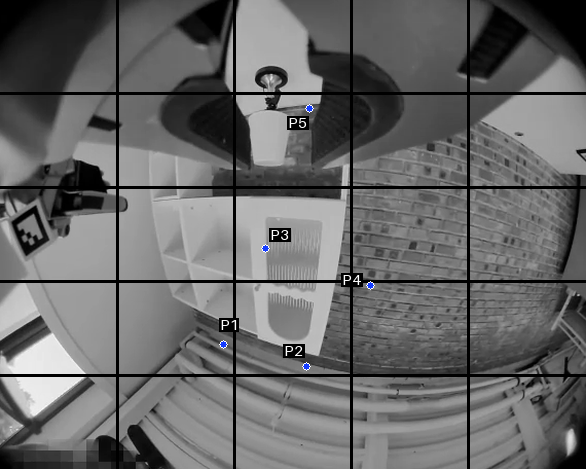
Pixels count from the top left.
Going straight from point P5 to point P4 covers 37.6 inches.
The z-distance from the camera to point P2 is 41.3 inches.
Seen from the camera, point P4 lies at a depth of 30.3 inches.
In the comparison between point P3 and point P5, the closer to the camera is point P3.
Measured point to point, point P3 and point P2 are 47.5 inches apart.
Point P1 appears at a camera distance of 48.1 inches.
